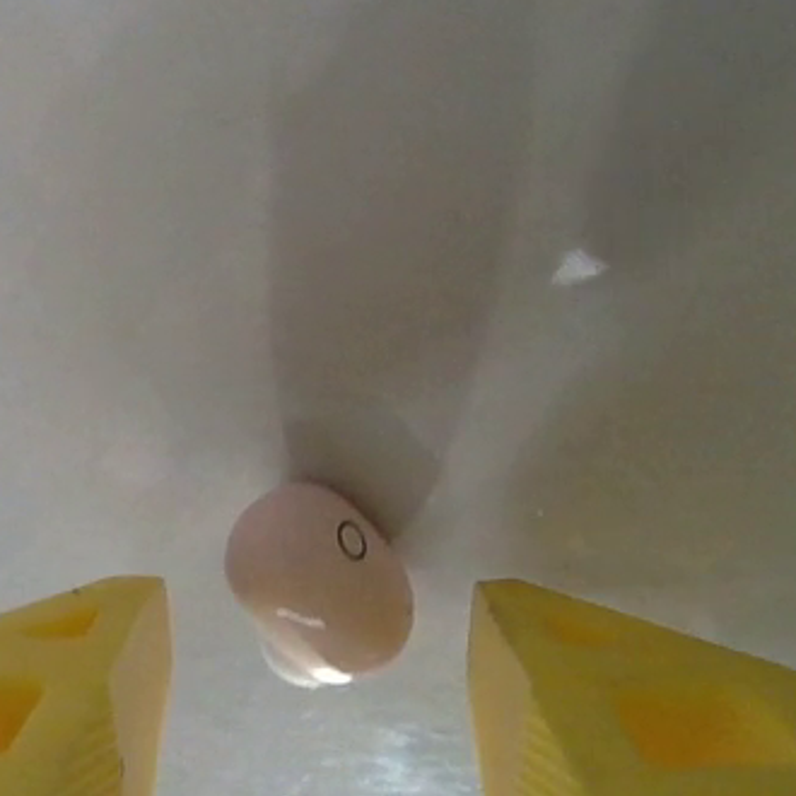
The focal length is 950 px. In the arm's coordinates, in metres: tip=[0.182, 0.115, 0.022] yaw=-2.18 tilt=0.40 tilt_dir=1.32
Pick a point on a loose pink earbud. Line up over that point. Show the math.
Loose pink earbud: pixel (317, 582)
Going straight down, the gripper lands at: (320, 623)
Error right in the picture ≈ 0.000 m
Error up in the picture ≈ 0.007 m
Picture right, in the arm's axes = (cos(yaw), sin(yaw)) = (cos(-2.18), sin(-2.18)) = (-0.572, -0.820)
Picture up, in the arm's axes = (-sin(yaw), cos(yaw)) = (0.820, -0.572)
Move = error right × picture right + error up × picture up = 0.000 × (-0.572, -0.820) + 0.007 × (0.820, -0.572) = (0.006, -0.004) m
Target = tip + move = (0.182, 0.115) + (0.006, -0.004) = (0.188, 0.111) m
Length of the move = √(0.006² + (-0.004)²) = 0.007 m
Lined up before the move (within 0.02 m)? 0.007 < 0.02, so yes
